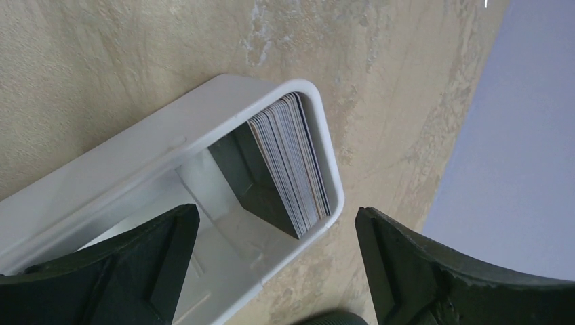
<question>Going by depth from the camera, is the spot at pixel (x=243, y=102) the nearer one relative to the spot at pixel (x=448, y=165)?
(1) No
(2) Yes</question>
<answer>2</answer>
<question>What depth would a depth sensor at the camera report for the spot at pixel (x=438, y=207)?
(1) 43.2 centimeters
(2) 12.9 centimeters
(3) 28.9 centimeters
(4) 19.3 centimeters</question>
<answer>1</answer>
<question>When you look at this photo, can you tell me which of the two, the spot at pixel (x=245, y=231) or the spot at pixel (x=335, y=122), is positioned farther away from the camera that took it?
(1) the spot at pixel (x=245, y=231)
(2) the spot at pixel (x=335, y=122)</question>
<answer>2</answer>
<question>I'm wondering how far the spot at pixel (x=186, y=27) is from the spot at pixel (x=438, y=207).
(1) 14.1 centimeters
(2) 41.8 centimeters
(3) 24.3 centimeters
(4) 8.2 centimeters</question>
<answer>2</answer>
